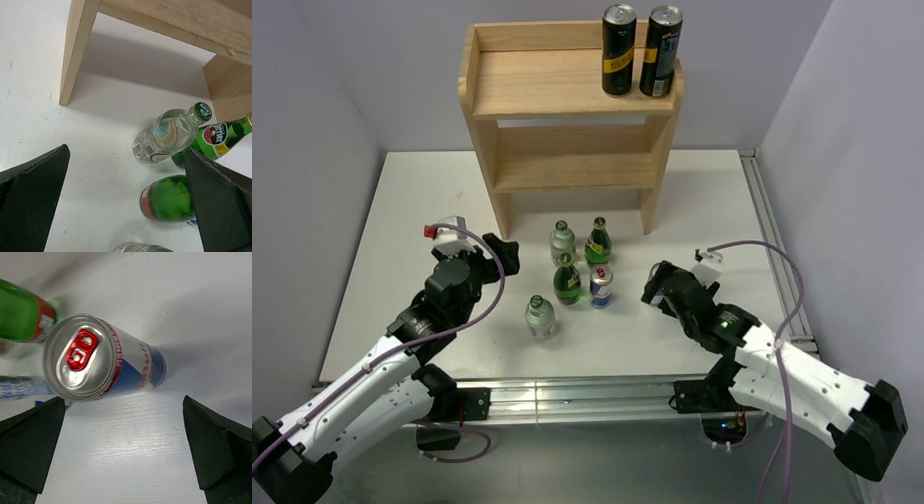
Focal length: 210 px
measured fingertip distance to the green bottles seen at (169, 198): 6.4 inches
